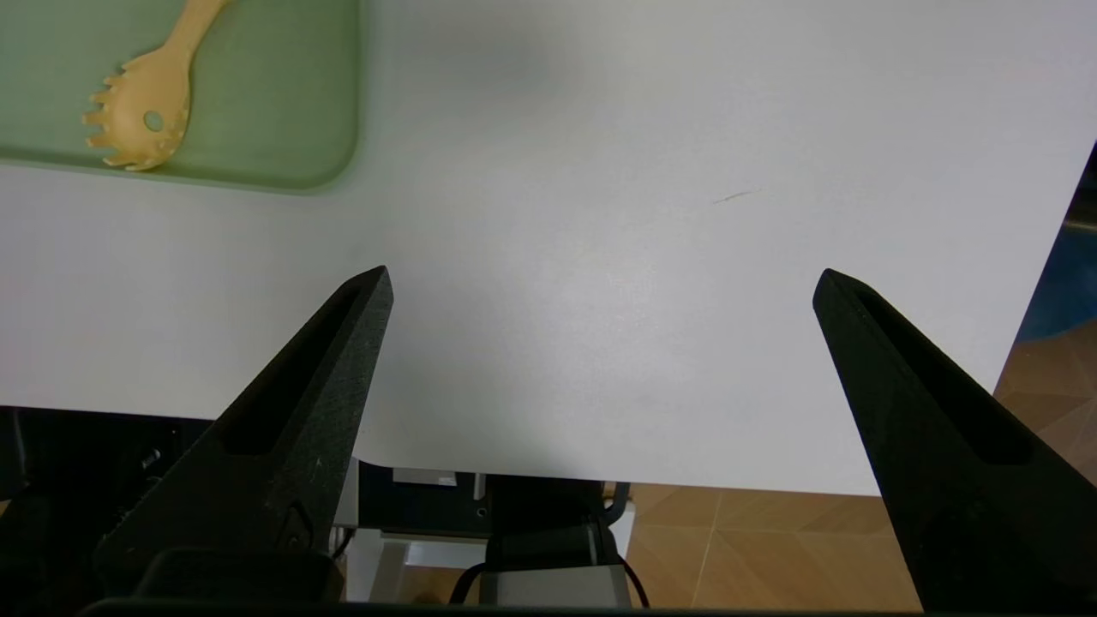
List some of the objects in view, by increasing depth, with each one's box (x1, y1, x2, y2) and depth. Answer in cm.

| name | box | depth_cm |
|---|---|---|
| yellow spaghetti spoon | [82, 0, 228, 171] | 27.2 |
| green plastic tray | [0, 0, 362, 191] | 27.7 |

